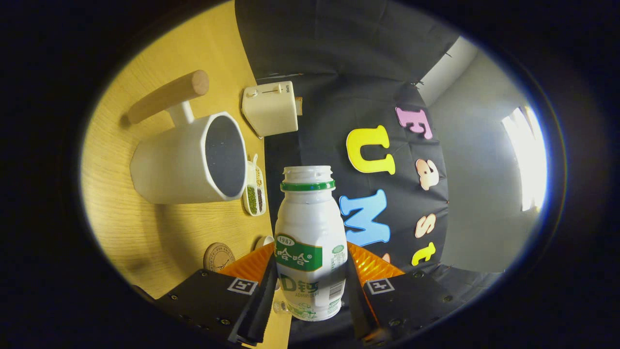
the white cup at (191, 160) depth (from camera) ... 8 centimeters
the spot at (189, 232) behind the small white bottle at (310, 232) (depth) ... 5 centimeters
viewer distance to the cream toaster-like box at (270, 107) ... 39 centimeters
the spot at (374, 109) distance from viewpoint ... 79 centimeters
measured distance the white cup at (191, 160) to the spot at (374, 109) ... 96 centimeters
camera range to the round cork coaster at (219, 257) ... 19 centimeters
